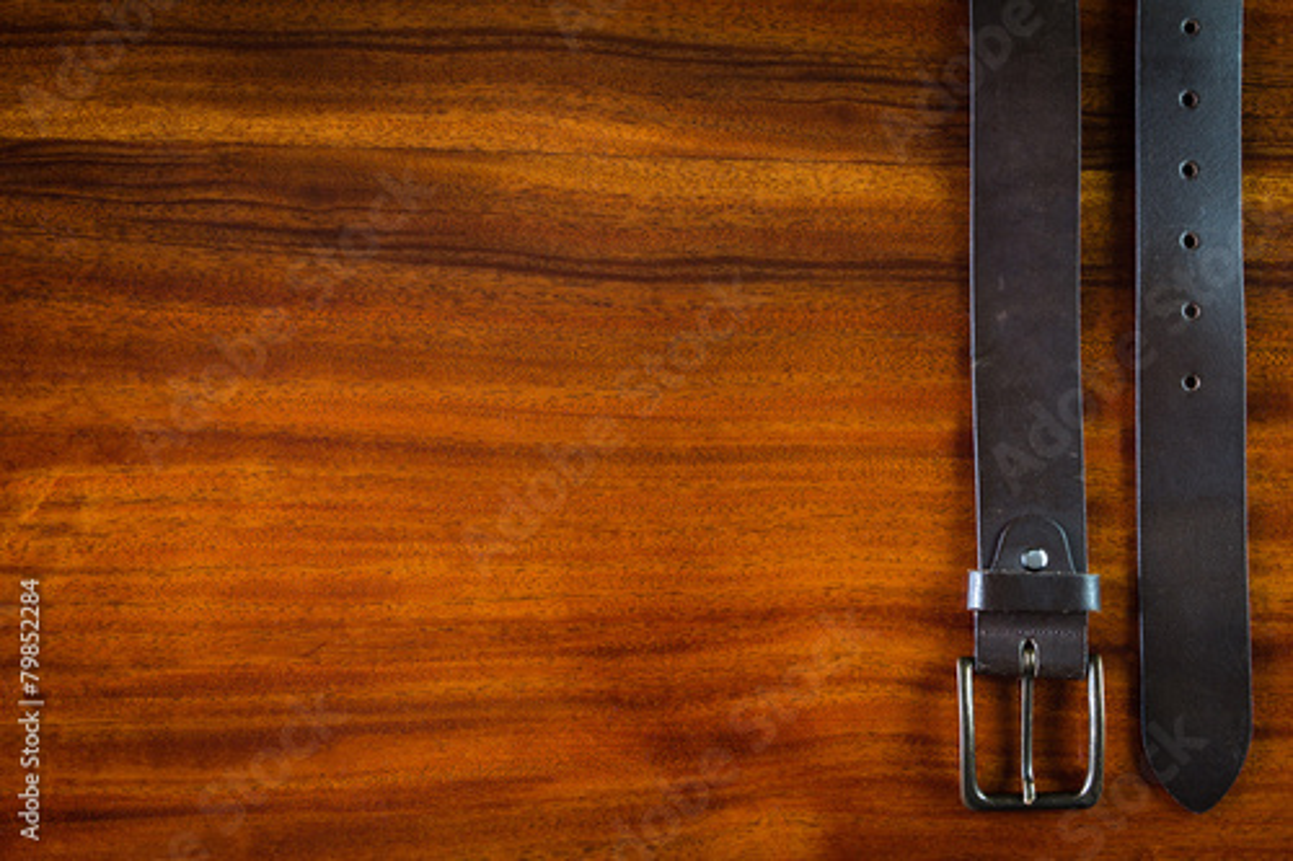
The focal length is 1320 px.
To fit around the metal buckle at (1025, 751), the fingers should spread 2.2in.
